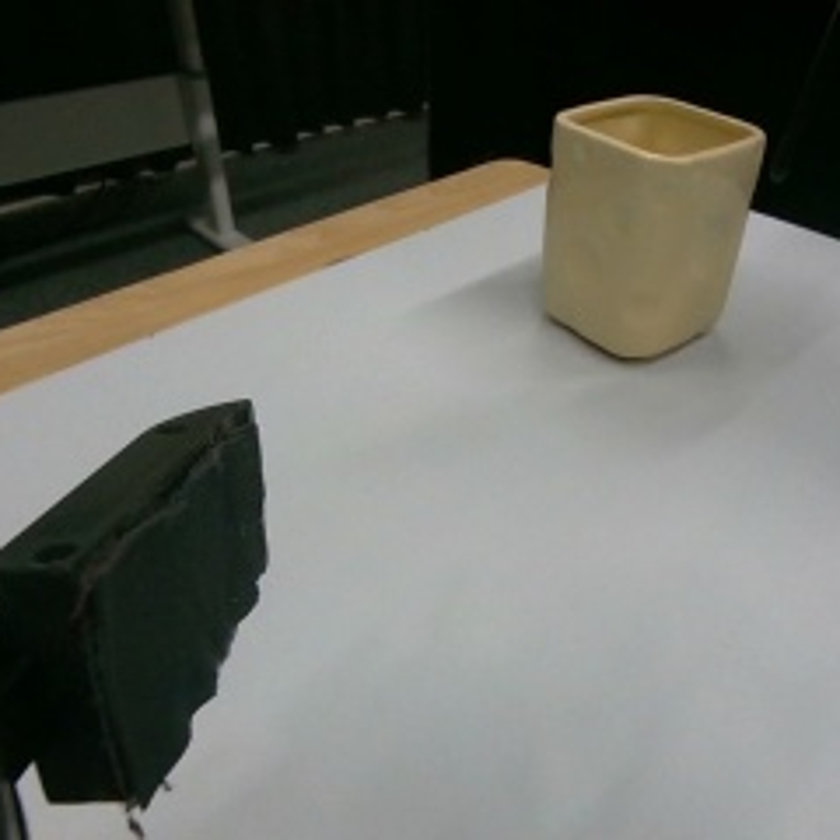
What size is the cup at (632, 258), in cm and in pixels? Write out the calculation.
Actual size ~ 13.9 cm
Edge pixels: (612, 351), (668, 98)
Apparent size = sqrt((668 - 612)**2 + (351 - 98)**2) = 259 px
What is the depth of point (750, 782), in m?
0.23
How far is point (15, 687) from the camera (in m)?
0.06
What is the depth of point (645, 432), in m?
0.36
